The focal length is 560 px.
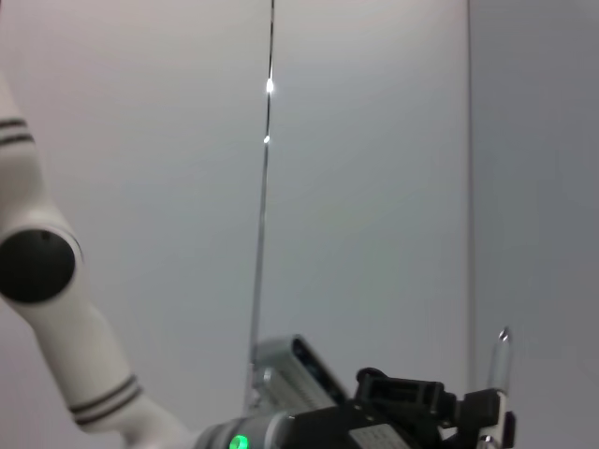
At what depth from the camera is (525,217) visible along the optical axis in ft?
2.71

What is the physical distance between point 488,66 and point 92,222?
673 mm

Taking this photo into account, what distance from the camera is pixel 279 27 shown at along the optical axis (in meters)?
0.94

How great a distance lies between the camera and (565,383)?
73.3cm

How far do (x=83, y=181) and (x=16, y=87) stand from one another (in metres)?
0.17

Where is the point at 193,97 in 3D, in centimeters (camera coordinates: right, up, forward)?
(-17.8, 20.3, 90.1)

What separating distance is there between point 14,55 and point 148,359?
0.50 metres

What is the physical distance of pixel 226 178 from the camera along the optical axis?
895mm

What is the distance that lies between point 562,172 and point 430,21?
1.245 ft

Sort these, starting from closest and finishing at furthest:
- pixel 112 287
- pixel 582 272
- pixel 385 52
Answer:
pixel 582 272 → pixel 112 287 → pixel 385 52

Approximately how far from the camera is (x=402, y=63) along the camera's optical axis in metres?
0.97

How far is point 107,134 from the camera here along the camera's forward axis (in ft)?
2.86

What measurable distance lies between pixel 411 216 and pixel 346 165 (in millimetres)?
136

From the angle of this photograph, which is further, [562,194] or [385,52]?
[385,52]

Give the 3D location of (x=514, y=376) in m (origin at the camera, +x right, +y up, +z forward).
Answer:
(0.303, -0.219, 0.830)

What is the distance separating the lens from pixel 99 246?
0.84 m

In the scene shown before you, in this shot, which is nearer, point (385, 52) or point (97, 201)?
point (97, 201)

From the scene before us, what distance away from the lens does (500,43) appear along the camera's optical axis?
2.985 feet

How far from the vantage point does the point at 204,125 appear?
900mm

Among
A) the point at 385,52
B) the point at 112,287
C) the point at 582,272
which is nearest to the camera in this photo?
the point at 582,272

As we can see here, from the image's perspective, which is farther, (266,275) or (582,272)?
(266,275)

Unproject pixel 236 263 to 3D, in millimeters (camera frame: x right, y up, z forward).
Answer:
(-107, -58, 875)

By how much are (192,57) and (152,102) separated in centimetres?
9.8
